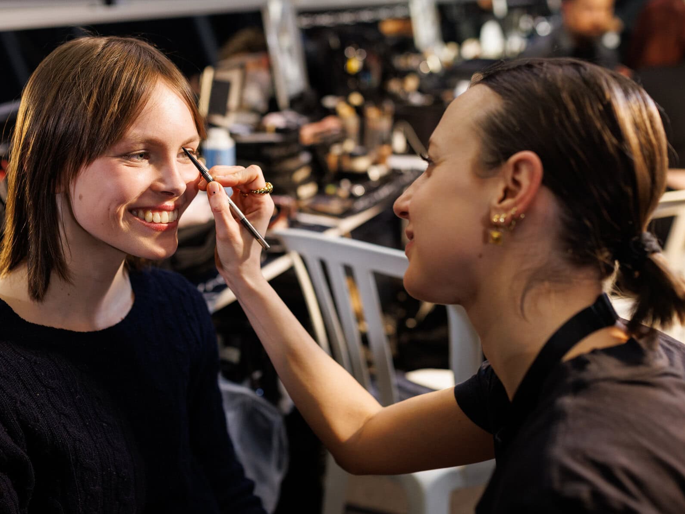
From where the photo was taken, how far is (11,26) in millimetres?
1802

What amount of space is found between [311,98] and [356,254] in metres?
1.58

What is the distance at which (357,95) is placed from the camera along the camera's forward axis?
291 centimetres

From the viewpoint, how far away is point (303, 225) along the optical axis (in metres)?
1.97

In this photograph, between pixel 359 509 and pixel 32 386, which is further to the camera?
pixel 359 509

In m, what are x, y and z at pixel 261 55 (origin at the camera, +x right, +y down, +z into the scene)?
(-0.36, -0.88, 2.78)

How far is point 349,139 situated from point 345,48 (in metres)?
0.67

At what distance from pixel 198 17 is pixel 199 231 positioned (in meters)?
1.38

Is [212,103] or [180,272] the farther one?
[212,103]

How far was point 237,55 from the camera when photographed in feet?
8.81

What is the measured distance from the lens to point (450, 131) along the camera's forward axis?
80cm

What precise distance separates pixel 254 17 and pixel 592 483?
8.85 ft

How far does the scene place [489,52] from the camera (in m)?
4.61

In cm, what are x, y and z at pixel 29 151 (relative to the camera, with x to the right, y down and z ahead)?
(-43, -14, 85)

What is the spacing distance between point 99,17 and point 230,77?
1.78 ft

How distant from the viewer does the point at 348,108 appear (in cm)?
277

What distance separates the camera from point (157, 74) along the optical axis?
35.4 inches

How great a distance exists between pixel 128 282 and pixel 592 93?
2.46ft

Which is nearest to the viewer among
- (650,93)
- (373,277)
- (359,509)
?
(373,277)

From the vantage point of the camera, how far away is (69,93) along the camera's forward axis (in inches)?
32.9

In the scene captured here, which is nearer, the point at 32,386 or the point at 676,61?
the point at 32,386

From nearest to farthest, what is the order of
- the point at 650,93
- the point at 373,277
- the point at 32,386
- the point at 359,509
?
1. the point at 32,386
2. the point at 373,277
3. the point at 359,509
4. the point at 650,93

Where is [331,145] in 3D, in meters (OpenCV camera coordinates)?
(-0.04, -0.42, 2.40)
